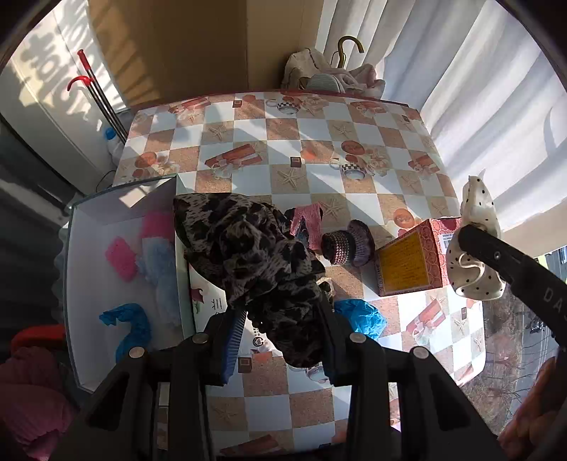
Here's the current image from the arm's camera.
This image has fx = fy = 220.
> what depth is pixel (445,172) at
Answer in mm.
Somewhere near 413 mm.
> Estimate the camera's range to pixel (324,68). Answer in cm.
Close to 61.2 cm.
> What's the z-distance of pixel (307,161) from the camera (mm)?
Depth: 381 mm.
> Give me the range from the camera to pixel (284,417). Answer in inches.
9.8 in.
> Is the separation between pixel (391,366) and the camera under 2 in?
no
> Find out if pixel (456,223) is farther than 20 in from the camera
no
